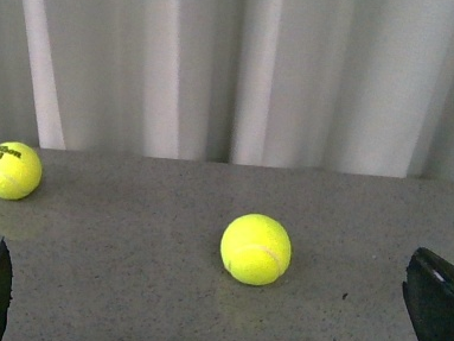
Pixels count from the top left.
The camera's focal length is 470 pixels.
- the tennis ball at (x=254, y=247) observed depth (mm): 444
- gripper opening for the tennis ball at (x=254, y=247) (mm): 67
